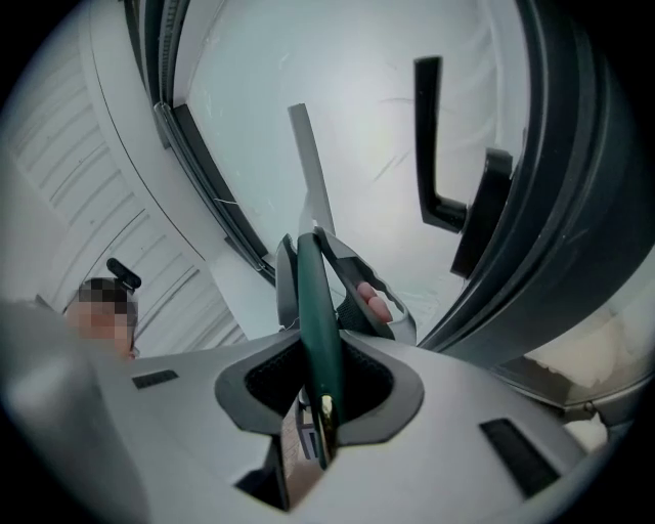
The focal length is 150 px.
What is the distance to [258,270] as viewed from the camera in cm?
78.6

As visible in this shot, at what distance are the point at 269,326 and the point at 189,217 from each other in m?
1.128

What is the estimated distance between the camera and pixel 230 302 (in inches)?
29.46

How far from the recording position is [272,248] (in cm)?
73.7

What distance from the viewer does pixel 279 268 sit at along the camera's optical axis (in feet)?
0.423

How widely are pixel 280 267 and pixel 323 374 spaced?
0.284 ft

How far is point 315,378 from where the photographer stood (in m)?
0.076

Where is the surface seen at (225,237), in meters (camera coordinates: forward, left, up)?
(1.256, 0.916, 0.188)

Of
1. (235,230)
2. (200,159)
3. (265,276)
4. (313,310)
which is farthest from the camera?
(265,276)

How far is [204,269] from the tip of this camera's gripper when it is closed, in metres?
1.643

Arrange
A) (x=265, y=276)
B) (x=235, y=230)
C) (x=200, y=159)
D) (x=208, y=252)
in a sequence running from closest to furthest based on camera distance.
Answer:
1. (x=200, y=159)
2. (x=235, y=230)
3. (x=265, y=276)
4. (x=208, y=252)

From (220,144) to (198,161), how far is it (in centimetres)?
12.6

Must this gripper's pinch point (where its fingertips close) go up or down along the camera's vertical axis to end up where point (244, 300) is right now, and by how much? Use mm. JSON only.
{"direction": "down", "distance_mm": 163}

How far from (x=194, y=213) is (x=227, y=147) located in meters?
0.977

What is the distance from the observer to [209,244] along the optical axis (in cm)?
117.5

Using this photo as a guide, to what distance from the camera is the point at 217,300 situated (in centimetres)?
163.8

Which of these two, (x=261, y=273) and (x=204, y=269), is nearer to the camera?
(x=261, y=273)

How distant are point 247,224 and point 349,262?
68.0 centimetres

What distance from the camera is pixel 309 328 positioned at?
93 millimetres

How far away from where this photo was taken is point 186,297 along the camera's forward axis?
1341 mm

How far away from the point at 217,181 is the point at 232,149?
194mm

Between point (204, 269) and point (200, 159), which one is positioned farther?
point (204, 269)

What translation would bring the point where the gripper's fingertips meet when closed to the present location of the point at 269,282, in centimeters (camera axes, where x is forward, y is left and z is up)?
(65.3, 28.5, -7.1)

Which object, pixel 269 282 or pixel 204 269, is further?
pixel 204 269

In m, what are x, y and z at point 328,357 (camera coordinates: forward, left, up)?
(0.082, -0.001, -0.058)

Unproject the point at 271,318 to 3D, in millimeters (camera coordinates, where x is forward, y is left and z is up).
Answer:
(625, 238, -260)
